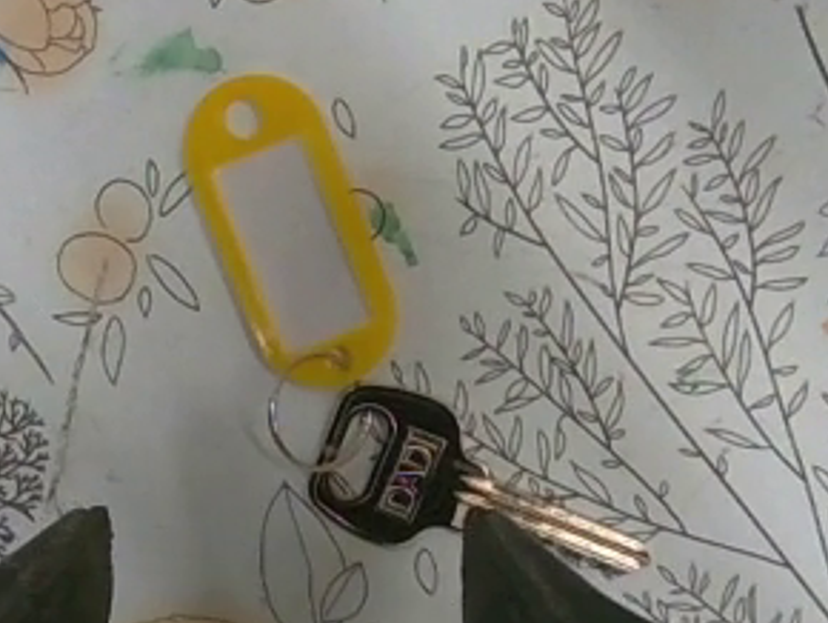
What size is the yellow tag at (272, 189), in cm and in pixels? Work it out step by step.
Real span ≈ 4.9 cm
Edge pixels: (232, 82), (347, 384)
Apparent span = √((347 − 232)² + (384 − 82)²) = 323 px
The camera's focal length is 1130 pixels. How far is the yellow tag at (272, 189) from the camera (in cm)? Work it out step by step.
Depth = focal length × real span ÷ apparent span = 1130 × 4.9 ÷ 323 = 17.1 cm
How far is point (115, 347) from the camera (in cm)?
17.9
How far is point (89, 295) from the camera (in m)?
0.178
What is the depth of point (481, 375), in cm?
17.3
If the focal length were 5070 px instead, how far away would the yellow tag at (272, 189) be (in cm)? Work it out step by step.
Depth = focal length × real span ÷ apparent span = 5070 × 4.9 ÷ 323 = 76.9 cm
